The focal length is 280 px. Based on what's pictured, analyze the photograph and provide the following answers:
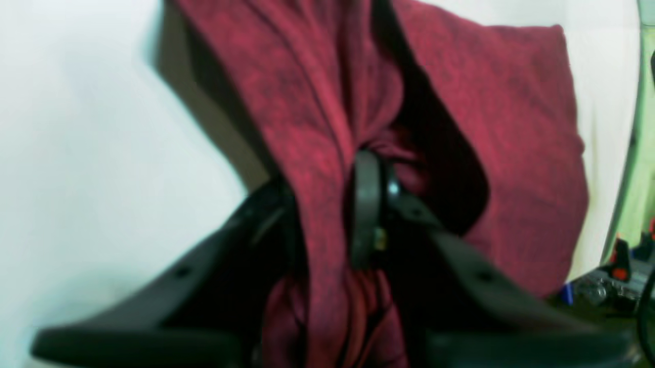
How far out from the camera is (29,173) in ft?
0.221

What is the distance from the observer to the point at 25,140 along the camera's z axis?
2.60 inches

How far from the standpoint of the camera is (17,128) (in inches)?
2.56
